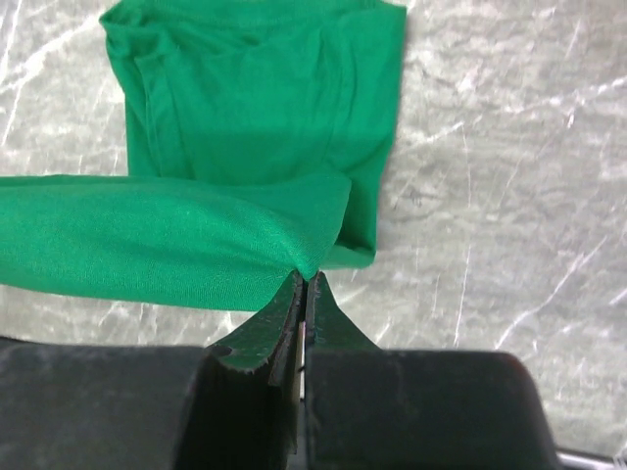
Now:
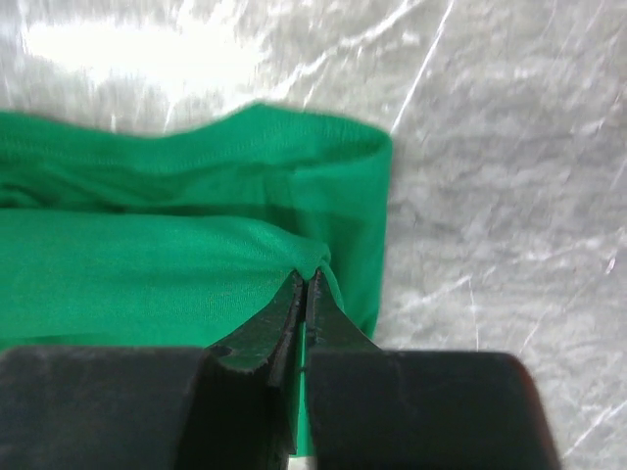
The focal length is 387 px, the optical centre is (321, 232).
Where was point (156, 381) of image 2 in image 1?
on the gripper
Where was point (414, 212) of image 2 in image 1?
[422, 69]
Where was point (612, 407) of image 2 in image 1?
[584, 255]
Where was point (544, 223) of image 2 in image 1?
[516, 83]
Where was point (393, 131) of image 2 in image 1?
[409, 10]
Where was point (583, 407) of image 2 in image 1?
[559, 253]
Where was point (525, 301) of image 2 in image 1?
[506, 146]
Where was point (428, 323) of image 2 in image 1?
[431, 160]
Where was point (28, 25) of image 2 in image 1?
out of view
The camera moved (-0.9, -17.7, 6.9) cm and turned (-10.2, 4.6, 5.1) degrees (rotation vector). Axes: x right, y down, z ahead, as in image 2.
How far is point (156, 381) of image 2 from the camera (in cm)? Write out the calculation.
In image 1: it moves with the camera, so can't triangulate
Estimated depth ~ 3.2 cm
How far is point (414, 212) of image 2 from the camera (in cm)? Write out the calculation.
In image 1: (422, 69)
Lens distortion: small
Without the rotation = (422, 69) rotated by (10.2, -4.6, -5.1) degrees = (379, -24)
Disparity in y = -24 - 212 = -236 px
Pixels from centre = -24 - 232 = -256 px
Depth = (focal length * move down - pixels from centre * move ahead) / disparity = (387 * (-17.7) - (-256) * 6.9) / (-236) = (-6849.9 - (-1766.4)) / (-236) = -5083.5 / (-236) = 21.5 cm
